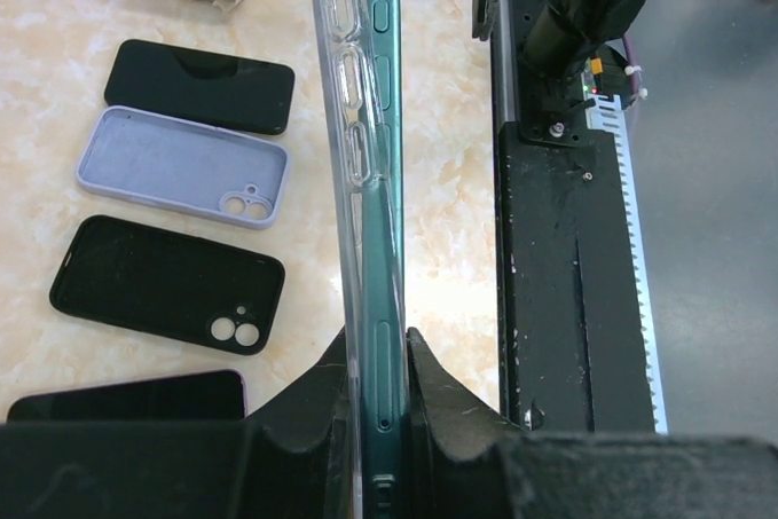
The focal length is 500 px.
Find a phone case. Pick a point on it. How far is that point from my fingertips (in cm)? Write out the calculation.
Where the fingertips would meet: pixel (380, 339), depth: about 14.9 cm
Phone case: pixel (167, 163), depth: about 38.9 cm
Ahead = object depth - fingertip depth = 38.9 - 14.9 = 24.0 cm
Right of the fingertips: about -16.8 cm
Down from the fingertips: about -10.8 cm
Distance = sqrt(ahead^2 + right^2 + down^2) = sqrt(24.0^2 + (-16.8)^2 + (-10.8)^2) = 31.2 cm
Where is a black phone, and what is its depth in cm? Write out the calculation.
Position in the image: (221, 91)
Edge pixels: (111, 71), (290, 102)
Apparent size = sqrt((290 - 111)^2 + (102 - 71)^2) = 182 px
Real size: about 14.7 cm
Distance from the camera = focal length * real size / apparent size = 500 * 14.7 / 182 = 40.4 cm
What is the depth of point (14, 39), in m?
0.403
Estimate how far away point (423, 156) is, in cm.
44.3
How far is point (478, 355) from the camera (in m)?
0.391
